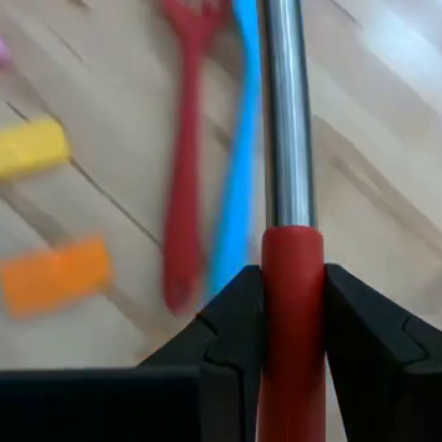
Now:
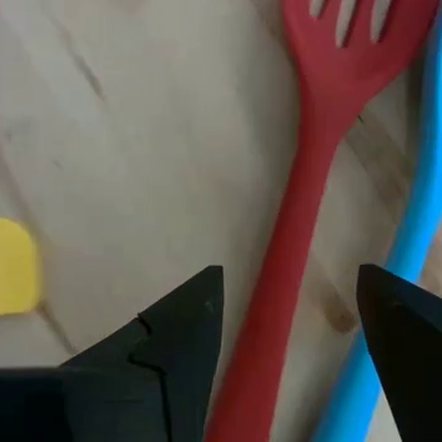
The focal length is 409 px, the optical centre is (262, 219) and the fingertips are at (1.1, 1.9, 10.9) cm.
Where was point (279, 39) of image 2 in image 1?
[163, 16]
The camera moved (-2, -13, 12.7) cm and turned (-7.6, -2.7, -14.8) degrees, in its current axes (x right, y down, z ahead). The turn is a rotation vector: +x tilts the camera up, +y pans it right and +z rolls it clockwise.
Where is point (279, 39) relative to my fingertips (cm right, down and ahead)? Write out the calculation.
Same point in image 1: (163, 16)
Lens distortion: small
Without the rotation = (163, 16) rotated by (7.6, 2.7, 14.8) degrees = (242, -73)
Parallax in y = -73 - 39 = -112 px
Pixels from centre = -73 - 219 = -292 px
Depth = (focal length * move down - pixels from centre * move ahead) / parallax = (409 * (-13) - (-292) * 12.7) / (-112) = (-5317 - (-3708.4)) / (-112) = -1608.6 / (-112) = 14.4 cm
Right of the camera = (x - centre x) * depth / focal length = (279 - 262) * 14.4 / 409 = 0.6 cm
Down from the camera = (y - centre y) * depth / focal length = (39 - 219) * 14.4 / 409 = -6.3 cm
Offset = (right, down, depth) - fingertips = (0.6, -6.3, 14.4) - (1.1, 1.9, 10.9) = (-0.5, -8.2, 3.5) cm
Would the fingertips close on that exact spot? no
